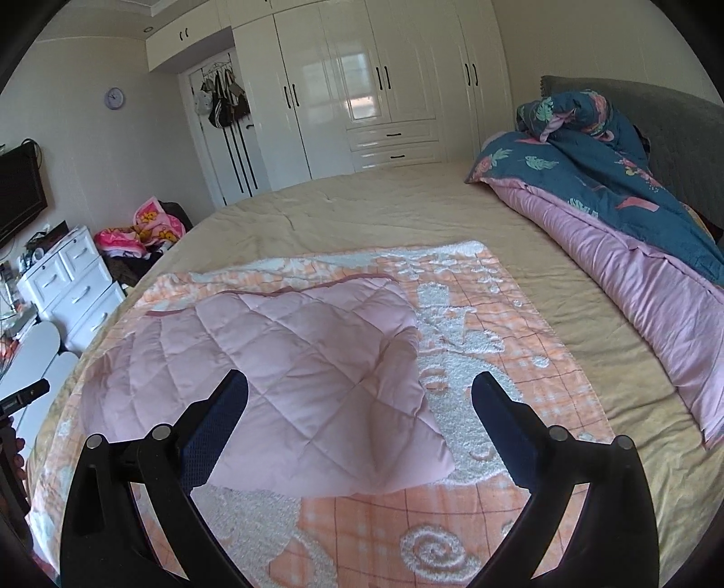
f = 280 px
> ok so the surface at [276, 258] and the surface at [384, 269], which one is further away from the camera in this shot
The surface at [276, 258]
> Is the surface at [470, 233] further back in the scene than the surface at [197, 495]? Return a boolean.
True
> Which sits closer to the camera, the surface at [123, 255] or the surface at [509, 123], in this frame?
The surface at [123, 255]
> Please report the distance between the lens and the surface at [284, 242]. Use m.
0.815 meters
> Kindly provide the distance between the surface at [197, 495] and the surface at [284, 242]. Use m.
0.716 meters
